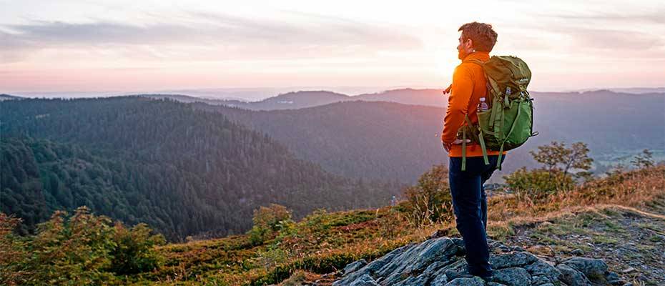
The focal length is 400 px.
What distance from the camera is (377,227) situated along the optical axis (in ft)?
45.2

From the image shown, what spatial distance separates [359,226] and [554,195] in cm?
675

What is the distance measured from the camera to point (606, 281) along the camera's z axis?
5148 mm

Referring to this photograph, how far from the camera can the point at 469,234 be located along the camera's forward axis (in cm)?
483

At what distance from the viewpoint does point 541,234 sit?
22.7 feet

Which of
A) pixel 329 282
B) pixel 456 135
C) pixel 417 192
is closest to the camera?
pixel 456 135

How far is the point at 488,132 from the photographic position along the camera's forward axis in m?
4.31

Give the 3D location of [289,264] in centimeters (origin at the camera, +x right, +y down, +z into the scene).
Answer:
(-79, 227, 750)

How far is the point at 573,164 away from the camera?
17688mm

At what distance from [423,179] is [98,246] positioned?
460 inches

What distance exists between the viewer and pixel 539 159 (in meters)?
17.1

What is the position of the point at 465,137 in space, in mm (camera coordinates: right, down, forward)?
(1461, -59, 4434)

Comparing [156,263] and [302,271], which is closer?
[302,271]

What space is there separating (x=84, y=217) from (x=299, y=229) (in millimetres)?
7728

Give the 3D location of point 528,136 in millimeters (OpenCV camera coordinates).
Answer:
(2142, -66, 4395)

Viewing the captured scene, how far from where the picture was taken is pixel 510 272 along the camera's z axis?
16.3ft

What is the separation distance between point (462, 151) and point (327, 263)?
3.78 metres

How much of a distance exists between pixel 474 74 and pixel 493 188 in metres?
15.7

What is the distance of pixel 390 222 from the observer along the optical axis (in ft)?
36.2

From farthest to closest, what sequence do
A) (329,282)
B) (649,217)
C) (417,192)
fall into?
(417,192) → (649,217) → (329,282)

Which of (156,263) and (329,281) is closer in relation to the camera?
(329,281)

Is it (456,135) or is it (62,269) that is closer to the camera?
(456,135)

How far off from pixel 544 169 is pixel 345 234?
947cm
